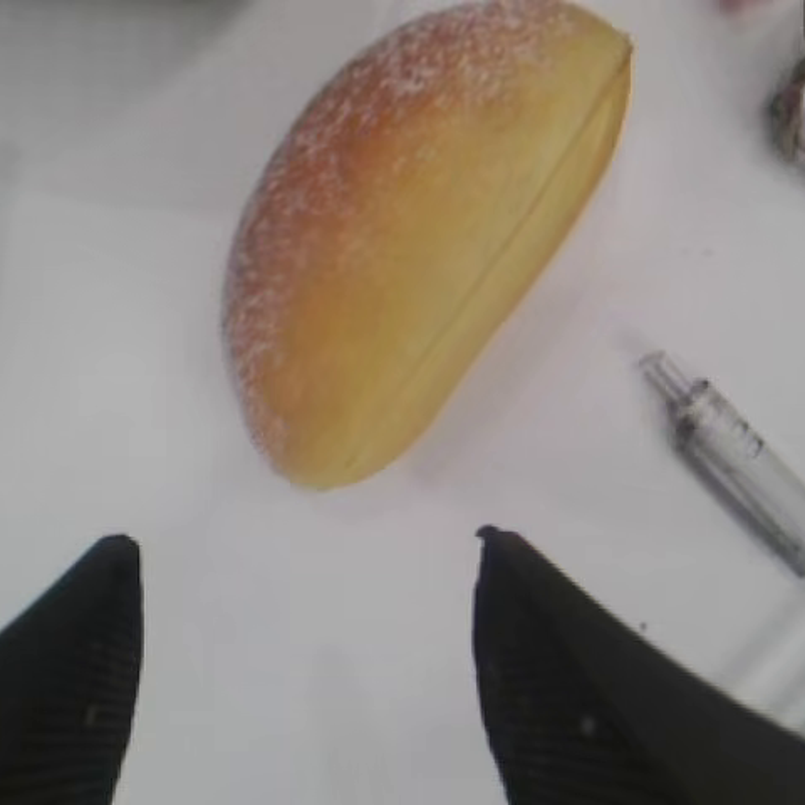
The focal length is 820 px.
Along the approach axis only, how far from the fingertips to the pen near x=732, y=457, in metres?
~0.068 m
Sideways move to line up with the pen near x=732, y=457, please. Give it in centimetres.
9.6 cm right
